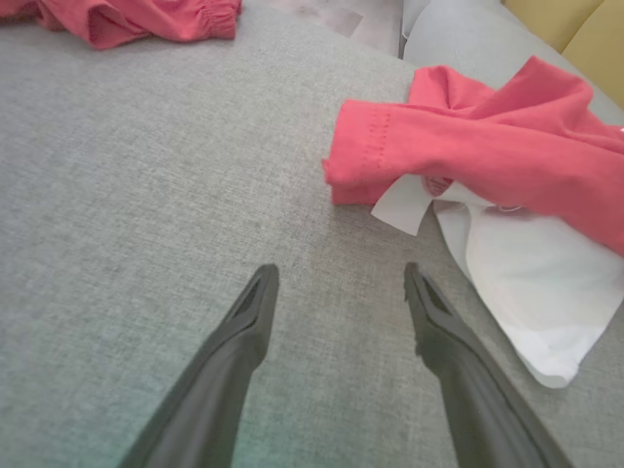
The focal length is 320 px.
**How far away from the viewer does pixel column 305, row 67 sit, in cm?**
~24.2 centimeters

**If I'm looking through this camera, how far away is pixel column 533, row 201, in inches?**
~5.0 inches

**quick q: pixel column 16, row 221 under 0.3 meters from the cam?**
yes

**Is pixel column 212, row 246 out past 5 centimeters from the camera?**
yes

